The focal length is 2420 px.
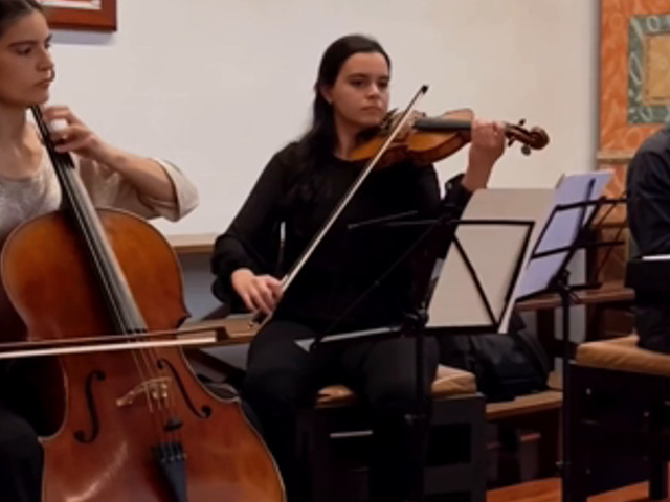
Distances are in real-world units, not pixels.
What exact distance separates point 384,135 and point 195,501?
1433 millimetres

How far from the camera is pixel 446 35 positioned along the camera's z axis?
7.23 meters

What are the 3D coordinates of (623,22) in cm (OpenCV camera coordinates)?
(94, -74, 788)

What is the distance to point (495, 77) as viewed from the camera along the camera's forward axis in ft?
24.6

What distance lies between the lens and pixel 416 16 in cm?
708

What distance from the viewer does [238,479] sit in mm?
3608

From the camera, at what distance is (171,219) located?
4.35 metres

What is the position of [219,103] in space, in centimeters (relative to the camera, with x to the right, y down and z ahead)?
(-30, -38, 628)

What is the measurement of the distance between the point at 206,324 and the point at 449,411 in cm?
91

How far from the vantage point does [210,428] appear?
11.8 ft

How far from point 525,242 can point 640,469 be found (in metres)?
2.20

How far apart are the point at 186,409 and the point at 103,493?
0.25 m

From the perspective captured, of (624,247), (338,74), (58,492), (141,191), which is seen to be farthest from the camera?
(624,247)

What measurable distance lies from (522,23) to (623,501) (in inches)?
87.4

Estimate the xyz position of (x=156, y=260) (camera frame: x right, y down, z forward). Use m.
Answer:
(-0.28, 0.02, 3.80)

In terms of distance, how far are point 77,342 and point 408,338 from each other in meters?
1.34

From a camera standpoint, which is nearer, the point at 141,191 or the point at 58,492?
the point at 58,492

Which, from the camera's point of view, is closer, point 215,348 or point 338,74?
point 338,74

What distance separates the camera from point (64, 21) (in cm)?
568

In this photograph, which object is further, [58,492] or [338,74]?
[338,74]

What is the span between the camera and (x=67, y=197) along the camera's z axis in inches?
145

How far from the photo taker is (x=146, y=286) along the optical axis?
12.3ft

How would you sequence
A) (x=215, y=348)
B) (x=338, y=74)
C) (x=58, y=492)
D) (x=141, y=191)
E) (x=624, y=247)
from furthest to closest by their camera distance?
(x=624, y=247)
(x=215, y=348)
(x=338, y=74)
(x=141, y=191)
(x=58, y=492)
